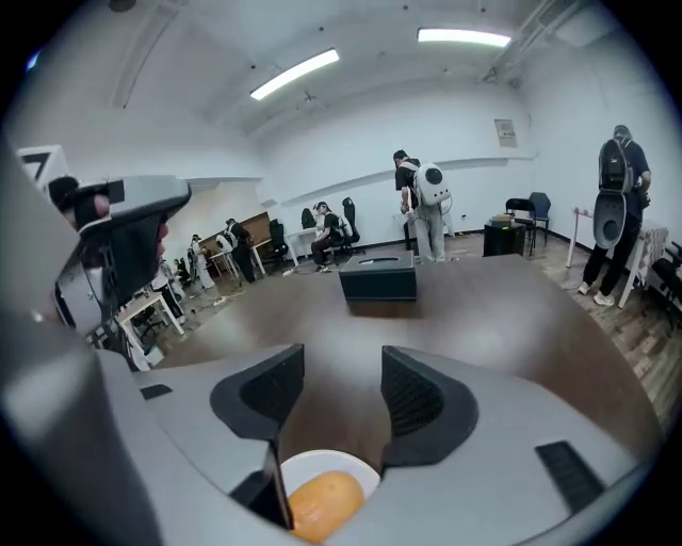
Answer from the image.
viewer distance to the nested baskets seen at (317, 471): Not visible.
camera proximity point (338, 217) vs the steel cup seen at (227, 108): No steel cup in this image.
